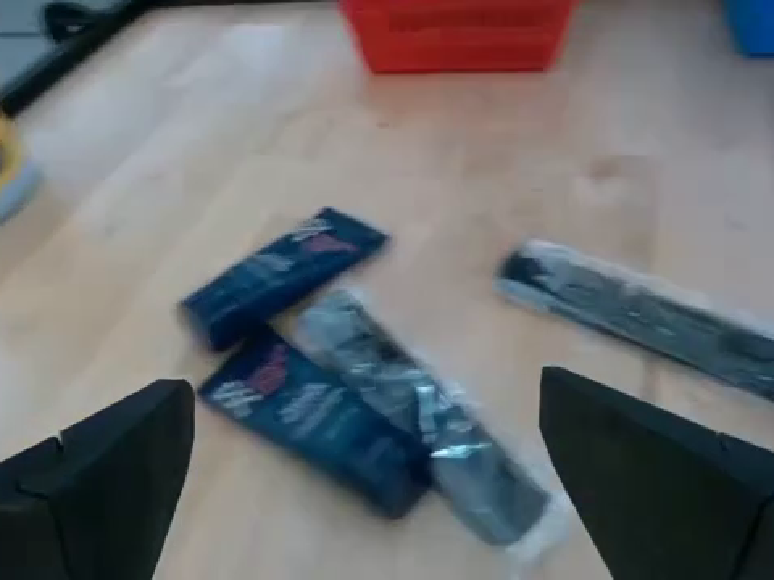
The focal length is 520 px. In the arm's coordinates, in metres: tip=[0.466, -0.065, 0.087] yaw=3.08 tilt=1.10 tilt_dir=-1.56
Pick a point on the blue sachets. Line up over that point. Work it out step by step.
Blue sachets: at (286, 348)
Going straight down, the gripper lands at: (384, 519)
Error right in the picture ≈ -0.036 m
Error up in the picture ≈ 0.076 m
Picture right, in the arm's axes = (cos(yaw), sin(yaw)) = (cos(3.08), sin(3.08)) = (-0.998, 0.062)
Picture up, in the arm's axes = (-sin(yaw), cos(yaw)) = (-0.062, -0.998)
Move = error right * picture right + error up * picture up = -0.036 * (-0.998, 0.062) + 0.076 * (-0.062, -0.998) = (0.031, -0.078) m
New position = tip + move = (0.466, -0.065) + (0.031, -0.078) = (0.497, -0.143) m
Distance to move = sqrt(0.031^2 + (-0.078)^2) = 0.084 m
Lined up before the move (within 0.02 m)? 0.084 >= 0.02, so no
